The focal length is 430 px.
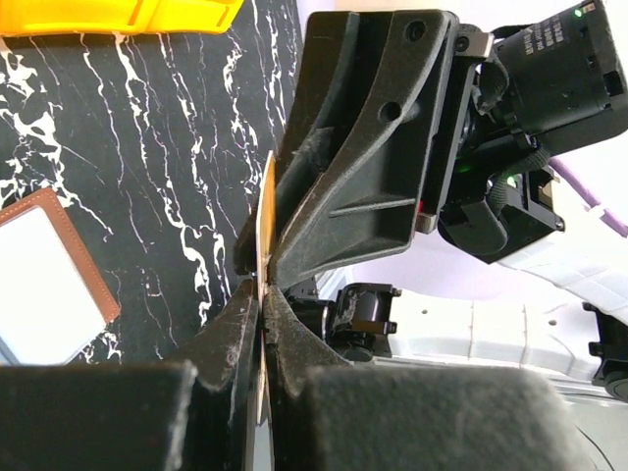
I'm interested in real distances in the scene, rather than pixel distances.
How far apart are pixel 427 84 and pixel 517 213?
14.8 centimetres

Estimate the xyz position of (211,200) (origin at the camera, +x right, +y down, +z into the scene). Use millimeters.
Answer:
(-106, -36, 430)

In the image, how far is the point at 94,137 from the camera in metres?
0.30

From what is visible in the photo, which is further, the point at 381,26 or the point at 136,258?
the point at 136,258

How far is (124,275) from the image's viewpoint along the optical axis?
1.046 ft

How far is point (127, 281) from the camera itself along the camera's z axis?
321mm

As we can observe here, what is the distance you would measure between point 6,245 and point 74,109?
110 mm

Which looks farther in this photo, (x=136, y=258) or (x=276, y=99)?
(x=276, y=99)

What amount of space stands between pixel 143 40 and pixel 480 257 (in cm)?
32.3

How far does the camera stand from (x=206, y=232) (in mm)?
421

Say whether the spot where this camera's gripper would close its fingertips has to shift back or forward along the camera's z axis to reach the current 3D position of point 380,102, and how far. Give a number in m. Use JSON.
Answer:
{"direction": "forward", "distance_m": 0.022}

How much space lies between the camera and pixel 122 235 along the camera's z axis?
0.32 metres

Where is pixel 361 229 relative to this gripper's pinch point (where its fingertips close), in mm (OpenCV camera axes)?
(39, -22, 39)

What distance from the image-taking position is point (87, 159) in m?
0.29

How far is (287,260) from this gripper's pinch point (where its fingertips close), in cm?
1.5

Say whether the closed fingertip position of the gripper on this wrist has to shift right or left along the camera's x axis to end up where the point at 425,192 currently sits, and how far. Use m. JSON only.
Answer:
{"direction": "right", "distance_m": 0.072}

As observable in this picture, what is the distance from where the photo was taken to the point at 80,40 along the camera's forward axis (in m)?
0.29

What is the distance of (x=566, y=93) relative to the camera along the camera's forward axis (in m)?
0.23

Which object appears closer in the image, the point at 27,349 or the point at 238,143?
the point at 27,349

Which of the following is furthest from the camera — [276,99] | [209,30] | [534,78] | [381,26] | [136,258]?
[276,99]

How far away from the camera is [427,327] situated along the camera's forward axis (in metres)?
0.47

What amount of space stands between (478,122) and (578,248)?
136 mm

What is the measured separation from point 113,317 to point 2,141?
0.447ft

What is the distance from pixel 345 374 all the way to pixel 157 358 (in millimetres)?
356

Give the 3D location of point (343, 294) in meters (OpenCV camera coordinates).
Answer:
(0.035, 0.073, 0.526)

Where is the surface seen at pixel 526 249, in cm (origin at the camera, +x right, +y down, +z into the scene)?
(15.0, 1.0, 31.9)

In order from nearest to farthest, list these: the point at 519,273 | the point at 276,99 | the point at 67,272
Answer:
the point at 67,272
the point at 276,99
the point at 519,273
